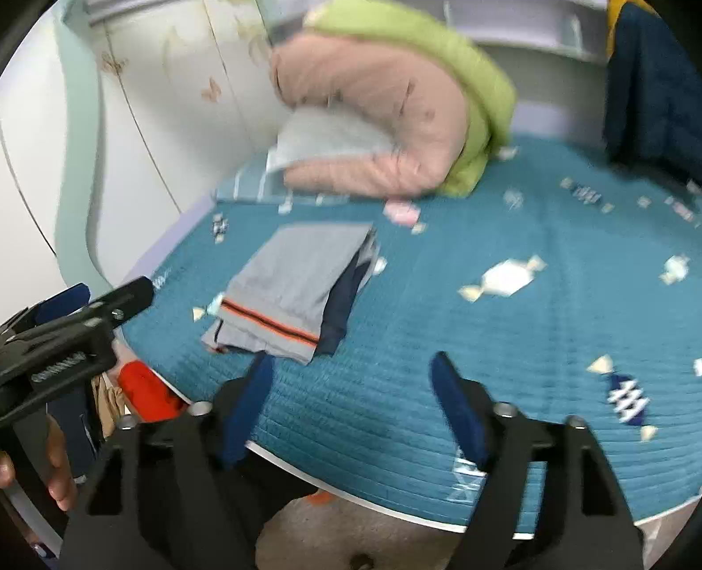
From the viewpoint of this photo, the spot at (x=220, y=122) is 0.75 meters away.
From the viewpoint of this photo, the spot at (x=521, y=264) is 0.40 meters away.
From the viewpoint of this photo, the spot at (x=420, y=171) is 0.52 meters away.
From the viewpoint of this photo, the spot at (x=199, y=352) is 0.42 meters away.
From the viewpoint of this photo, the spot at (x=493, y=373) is 0.30 meters away.
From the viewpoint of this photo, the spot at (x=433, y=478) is 0.23 meters away.
